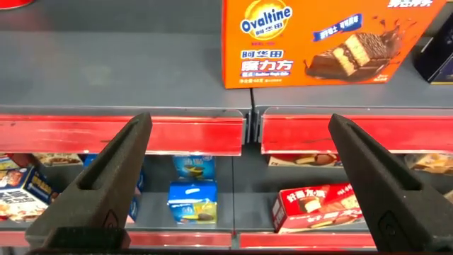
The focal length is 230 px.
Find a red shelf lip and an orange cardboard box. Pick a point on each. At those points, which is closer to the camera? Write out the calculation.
Red shelf lip: at (195, 135), depth ≈ 22.6 cm
Orange cardboard box: at (328, 42), depth ≈ 20.5 cm
Depths: 20.5 < 22.6
Answer: orange cardboard box
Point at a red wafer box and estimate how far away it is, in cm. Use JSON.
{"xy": [320, 206], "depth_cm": 46.1}
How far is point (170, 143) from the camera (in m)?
0.23
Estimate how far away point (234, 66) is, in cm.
21.9
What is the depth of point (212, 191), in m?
0.46
